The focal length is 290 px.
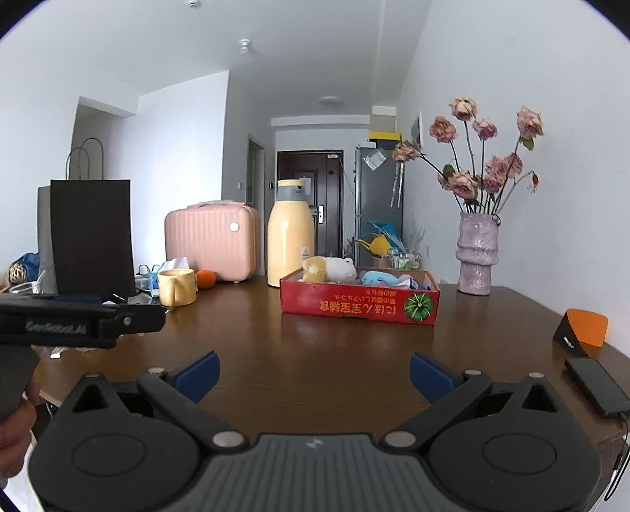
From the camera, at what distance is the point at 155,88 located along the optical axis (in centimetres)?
273.0

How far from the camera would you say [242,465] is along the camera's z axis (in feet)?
0.164

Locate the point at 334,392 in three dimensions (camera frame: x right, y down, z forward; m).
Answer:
(0.021, 0.132, 0.336)

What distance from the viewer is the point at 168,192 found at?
3014mm

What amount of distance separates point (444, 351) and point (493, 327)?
186 millimetres

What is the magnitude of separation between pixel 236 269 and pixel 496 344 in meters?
0.724

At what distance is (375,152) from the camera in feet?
10.333

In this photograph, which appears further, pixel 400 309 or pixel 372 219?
pixel 372 219

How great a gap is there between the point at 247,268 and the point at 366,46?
8.729ft

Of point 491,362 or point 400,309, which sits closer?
point 491,362

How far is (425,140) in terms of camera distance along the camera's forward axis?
6.902 ft

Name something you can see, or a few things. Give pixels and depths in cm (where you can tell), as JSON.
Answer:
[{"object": "blue plush", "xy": [379, 279]}, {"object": "red cardboard box", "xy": [358, 305], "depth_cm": 58.3}]

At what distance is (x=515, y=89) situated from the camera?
2.240ft

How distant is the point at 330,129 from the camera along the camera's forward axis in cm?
470.7

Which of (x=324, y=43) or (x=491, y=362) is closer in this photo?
(x=491, y=362)

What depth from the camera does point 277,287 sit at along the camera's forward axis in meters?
0.849

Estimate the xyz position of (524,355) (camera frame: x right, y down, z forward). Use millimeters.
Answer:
(353, 125, 395)

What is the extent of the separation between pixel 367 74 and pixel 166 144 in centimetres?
252.0
